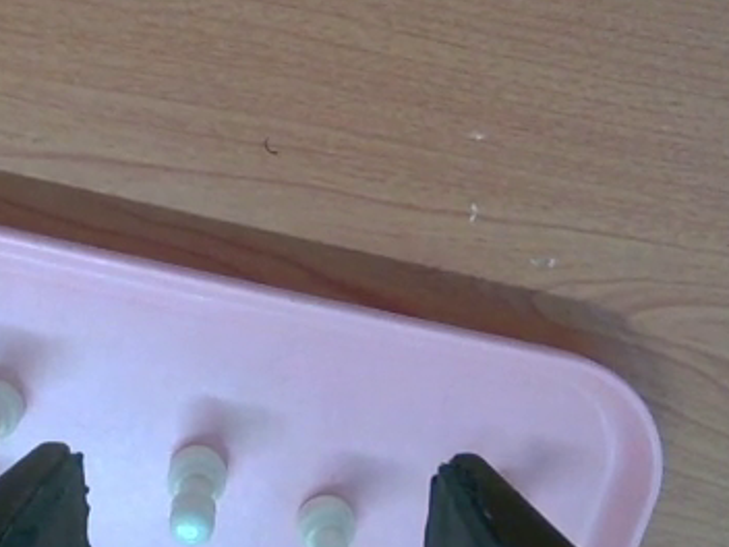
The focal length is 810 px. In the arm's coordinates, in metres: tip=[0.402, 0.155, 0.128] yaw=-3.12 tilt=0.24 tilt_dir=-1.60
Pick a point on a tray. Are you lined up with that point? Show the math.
Tray: at (210, 359)
Spot straight below the gripper: (263, 246)
Offset right in the image ≈ -0.014 m
Offset up in the image ≈ -0.030 m
Image right, in the arm's axes = (cos(yaw), sin(yaw)) = (cos(-3.12), sin(-3.12)) = (-1.000, -0.022)
Image up, in the arm's axes = (-sin(yaw), cos(yaw)) = (0.022, -1.000)
Move = offset right * image right + offset up * image up = -0.014 * (-1.000, -0.022) + (-0.030) * (0.022, -1.000) = (0.013, 0.030) m
Goal = tip + move = (0.402, 0.155) + (0.013, 0.030) = (0.415, 0.185) m
Length of the move = sqrt(0.013^2 + 0.030^2) = 0.033 m
Lined up (within 0.02 m)? 0.033 >= 0.02, so no
